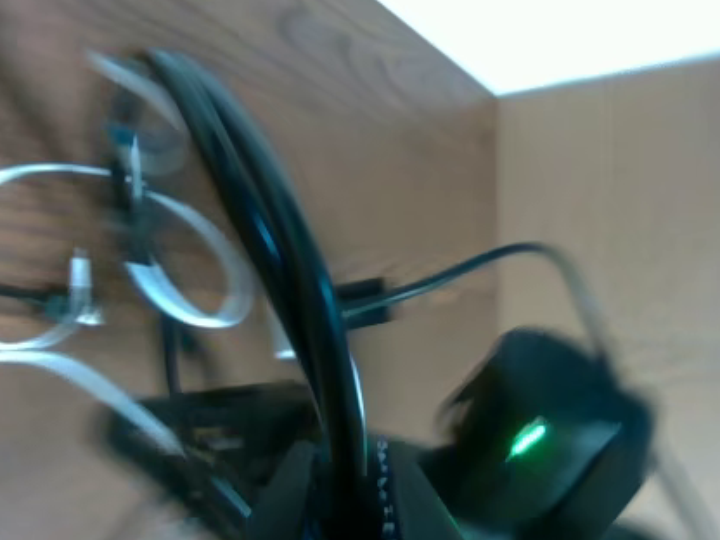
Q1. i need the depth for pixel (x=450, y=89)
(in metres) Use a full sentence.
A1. In camera coordinates, pixel (x=450, y=89) has a depth of 0.817 metres.

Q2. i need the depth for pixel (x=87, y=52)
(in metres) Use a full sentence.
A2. In camera coordinates, pixel (x=87, y=52) has a depth of 0.345 metres.

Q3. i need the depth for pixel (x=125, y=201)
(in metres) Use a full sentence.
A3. In camera coordinates, pixel (x=125, y=201) has a depth of 0.364 metres.

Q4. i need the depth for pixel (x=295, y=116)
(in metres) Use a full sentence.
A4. In camera coordinates, pixel (x=295, y=116) has a depth of 0.514 metres.

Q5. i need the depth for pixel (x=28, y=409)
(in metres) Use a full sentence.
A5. In camera coordinates, pixel (x=28, y=409) has a depth of 0.309 metres.

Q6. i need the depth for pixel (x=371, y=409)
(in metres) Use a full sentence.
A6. In camera coordinates, pixel (x=371, y=409) has a depth of 0.614 metres.

